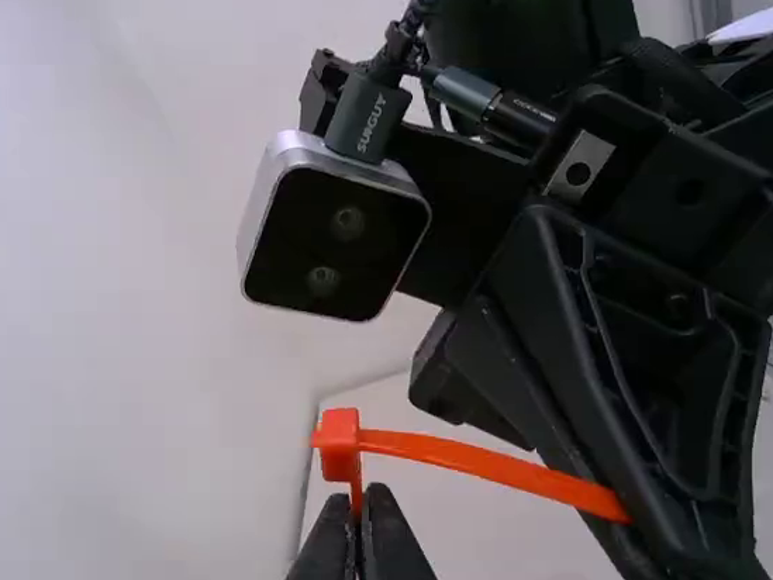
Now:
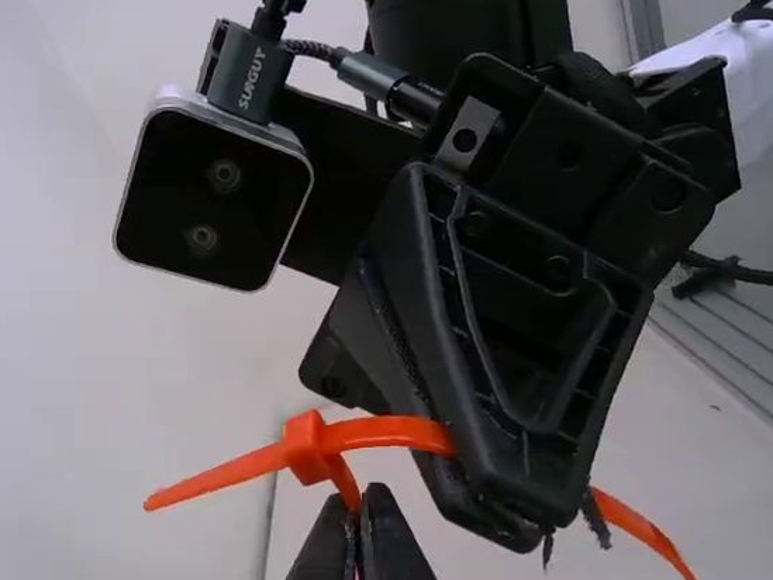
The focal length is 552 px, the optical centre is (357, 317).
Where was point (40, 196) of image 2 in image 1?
[103, 158]
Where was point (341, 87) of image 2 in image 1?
hidden
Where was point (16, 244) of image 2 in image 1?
[81, 203]
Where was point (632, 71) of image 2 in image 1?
[711, 38]
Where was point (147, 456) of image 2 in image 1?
[195, 413]
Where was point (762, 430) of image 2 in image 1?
out of view
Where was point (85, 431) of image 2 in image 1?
[140, 385]
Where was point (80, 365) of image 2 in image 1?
[137, 322]
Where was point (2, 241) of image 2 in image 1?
[69, 200]
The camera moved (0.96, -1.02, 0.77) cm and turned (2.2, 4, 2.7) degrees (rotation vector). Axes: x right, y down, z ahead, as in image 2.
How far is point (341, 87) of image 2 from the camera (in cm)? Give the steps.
In image 1: hidden, so can't triangulate
Estimated depth ≈ 82.5 cm
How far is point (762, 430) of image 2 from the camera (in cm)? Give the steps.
In image 1: out of view, so can't triangulate
Estimated depth ≈ 64.1 cm
